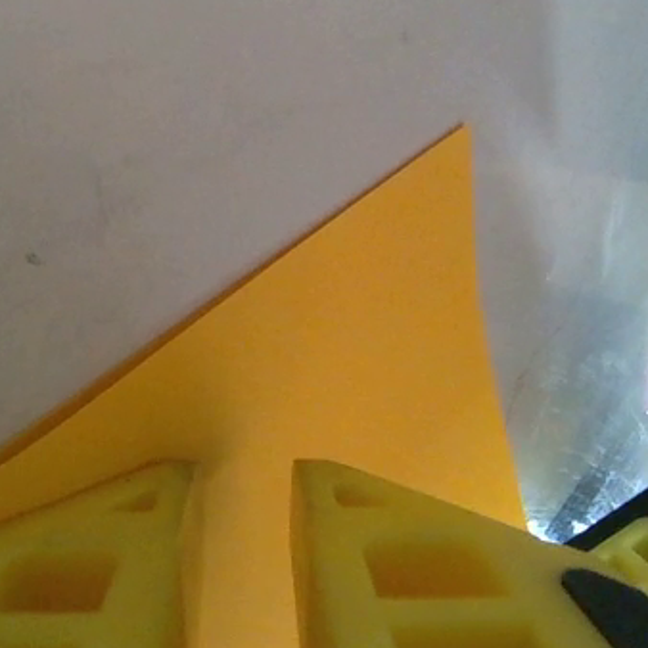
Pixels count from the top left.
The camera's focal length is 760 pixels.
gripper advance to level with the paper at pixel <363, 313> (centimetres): 2.8
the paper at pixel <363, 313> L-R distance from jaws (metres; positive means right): 0.018
